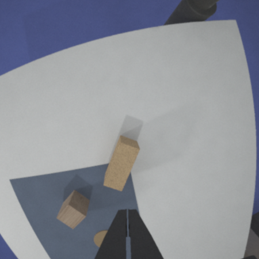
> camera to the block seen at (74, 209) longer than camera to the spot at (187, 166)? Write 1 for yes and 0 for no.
0
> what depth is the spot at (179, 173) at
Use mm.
493
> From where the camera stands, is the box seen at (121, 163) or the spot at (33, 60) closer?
box seen at (121, 163)
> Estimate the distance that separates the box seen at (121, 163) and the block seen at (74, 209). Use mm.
170
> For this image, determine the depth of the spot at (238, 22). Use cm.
115.6
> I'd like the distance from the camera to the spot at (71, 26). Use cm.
110.9
